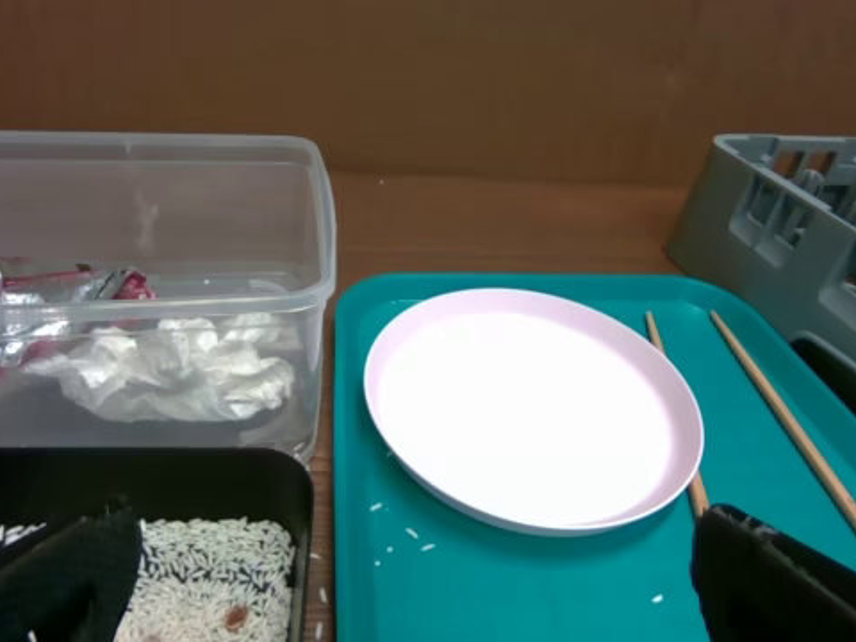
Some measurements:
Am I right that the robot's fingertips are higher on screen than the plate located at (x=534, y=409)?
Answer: no
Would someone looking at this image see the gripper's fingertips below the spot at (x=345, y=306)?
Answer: yes
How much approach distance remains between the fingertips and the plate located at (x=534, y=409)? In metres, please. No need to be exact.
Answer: 0.21 metres
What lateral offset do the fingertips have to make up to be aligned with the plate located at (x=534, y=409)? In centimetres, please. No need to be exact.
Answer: right by 7 centimetres
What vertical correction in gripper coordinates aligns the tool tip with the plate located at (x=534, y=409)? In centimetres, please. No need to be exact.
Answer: down by 12 centimetres
